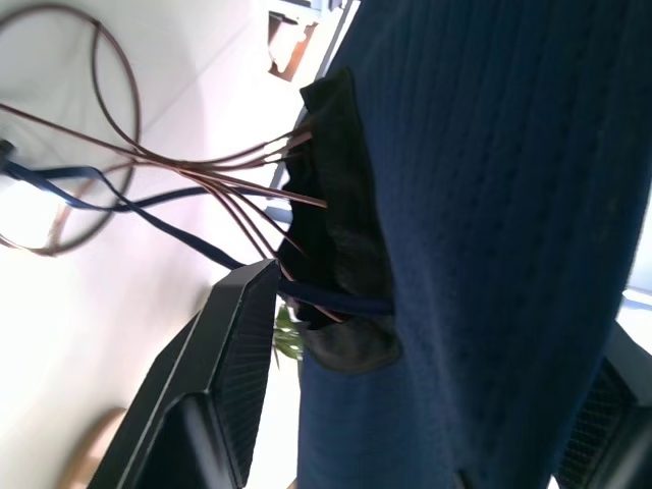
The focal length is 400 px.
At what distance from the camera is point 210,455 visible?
6.4 cm

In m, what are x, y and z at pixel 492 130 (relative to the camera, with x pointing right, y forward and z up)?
(0.029, 0.069, 0.019)

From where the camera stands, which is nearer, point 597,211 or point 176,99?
point 597,211

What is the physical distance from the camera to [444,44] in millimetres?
78

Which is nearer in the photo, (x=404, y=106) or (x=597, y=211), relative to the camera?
(x=597, y=211)

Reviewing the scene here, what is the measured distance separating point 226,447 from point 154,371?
0.058ft

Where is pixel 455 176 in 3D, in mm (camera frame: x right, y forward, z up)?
(25, 74, 12)

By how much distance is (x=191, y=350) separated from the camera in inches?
2.67

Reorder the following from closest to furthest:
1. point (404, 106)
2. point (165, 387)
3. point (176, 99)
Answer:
1. point (165, 387)
2. point (404, 106)
3. point (176, 99)

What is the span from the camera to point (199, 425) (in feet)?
0.203

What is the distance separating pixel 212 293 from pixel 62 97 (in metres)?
0.273

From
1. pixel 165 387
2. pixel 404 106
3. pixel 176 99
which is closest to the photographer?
pixel 165 387

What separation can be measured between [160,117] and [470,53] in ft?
1.292

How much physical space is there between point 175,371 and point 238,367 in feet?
0.036

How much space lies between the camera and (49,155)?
0.872 ft

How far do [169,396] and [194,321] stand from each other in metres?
0.017

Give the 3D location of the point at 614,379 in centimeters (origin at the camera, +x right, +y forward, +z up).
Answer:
(4.7, 6.3, -2.2)

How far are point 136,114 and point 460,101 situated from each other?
0.357m

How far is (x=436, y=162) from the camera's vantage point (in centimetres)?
8.0

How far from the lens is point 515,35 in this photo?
2.62 inches

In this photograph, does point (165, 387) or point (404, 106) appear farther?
point (404, 106)

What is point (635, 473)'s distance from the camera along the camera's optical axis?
0.060 m

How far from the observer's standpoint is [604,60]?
63 millimetres
